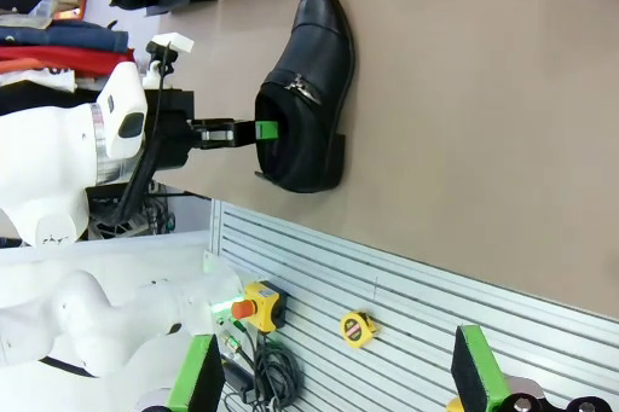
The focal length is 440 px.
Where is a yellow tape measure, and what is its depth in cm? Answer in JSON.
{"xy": [358, 329], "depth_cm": 71.6}
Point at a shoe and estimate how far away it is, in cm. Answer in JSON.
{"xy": [301, 96], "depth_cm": 49.2}
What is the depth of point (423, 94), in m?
0.463
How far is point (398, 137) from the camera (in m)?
0.492
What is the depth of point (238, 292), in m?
0.942
